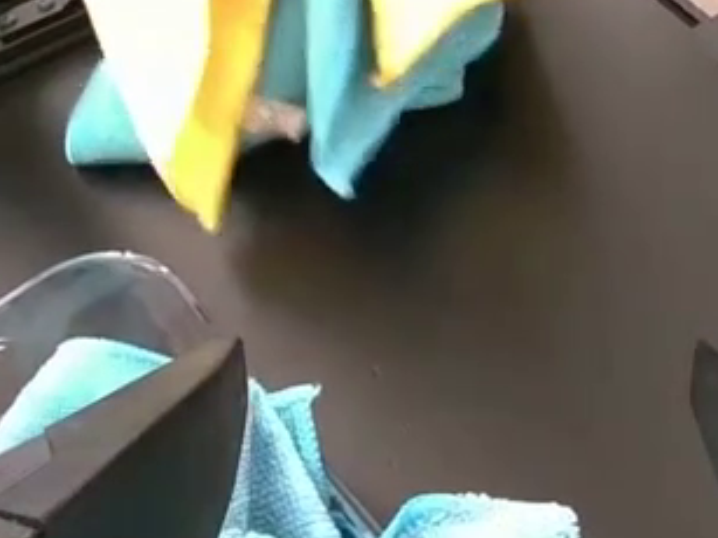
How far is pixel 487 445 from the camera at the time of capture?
27.0 centimetres

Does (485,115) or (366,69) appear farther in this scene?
(485,115)

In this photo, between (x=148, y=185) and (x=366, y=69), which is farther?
(x=148, y=185)

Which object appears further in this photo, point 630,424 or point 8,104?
point 8,104

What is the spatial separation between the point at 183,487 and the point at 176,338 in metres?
0.24

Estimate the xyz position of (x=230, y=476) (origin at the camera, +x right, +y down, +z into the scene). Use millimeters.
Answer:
(-17, 27, 100)

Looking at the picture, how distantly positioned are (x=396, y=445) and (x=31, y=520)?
223mm

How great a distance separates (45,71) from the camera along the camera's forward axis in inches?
16.33

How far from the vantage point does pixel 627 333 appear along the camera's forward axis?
281 millimetres

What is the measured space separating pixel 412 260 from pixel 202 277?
0.298 ft

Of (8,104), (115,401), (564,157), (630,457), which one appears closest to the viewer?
(115,401)

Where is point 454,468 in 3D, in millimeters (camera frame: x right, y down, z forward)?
(34, 71, 268)

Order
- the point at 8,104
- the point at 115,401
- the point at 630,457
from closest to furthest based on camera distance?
the point at 115,401
the point at 630,457
the point at 8,104

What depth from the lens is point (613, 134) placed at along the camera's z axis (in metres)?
0.33

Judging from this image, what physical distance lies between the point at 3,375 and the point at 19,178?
10.6 centimetres

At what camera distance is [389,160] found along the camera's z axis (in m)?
0.34

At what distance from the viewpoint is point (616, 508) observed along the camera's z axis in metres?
0.25

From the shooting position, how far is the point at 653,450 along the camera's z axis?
0.26 meters

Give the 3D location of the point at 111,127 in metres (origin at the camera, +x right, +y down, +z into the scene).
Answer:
(-0.114, -0.065, 0.355)

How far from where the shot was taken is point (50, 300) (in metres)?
0.34

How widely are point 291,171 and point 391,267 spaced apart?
7.2 centimetres

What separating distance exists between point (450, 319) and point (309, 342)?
56 mm

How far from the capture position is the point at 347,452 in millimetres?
278
